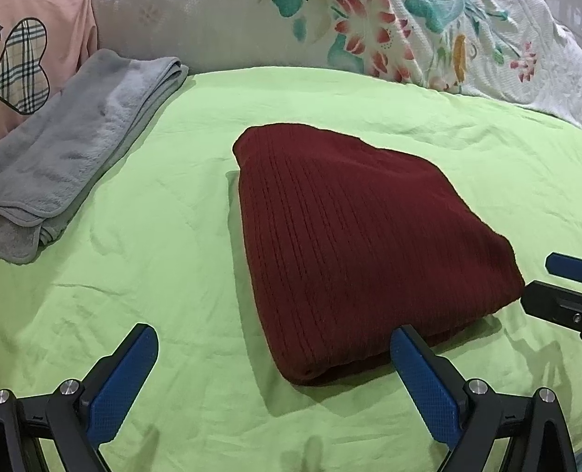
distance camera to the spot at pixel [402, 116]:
45.5cm
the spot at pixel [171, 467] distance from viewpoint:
13.8cm
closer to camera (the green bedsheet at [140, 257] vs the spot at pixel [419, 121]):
the green bedsheet at [140, 257]
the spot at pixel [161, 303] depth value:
22.7cm
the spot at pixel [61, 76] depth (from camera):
39.9cm
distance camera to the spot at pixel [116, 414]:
6.8cm
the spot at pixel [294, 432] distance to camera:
16.4cm
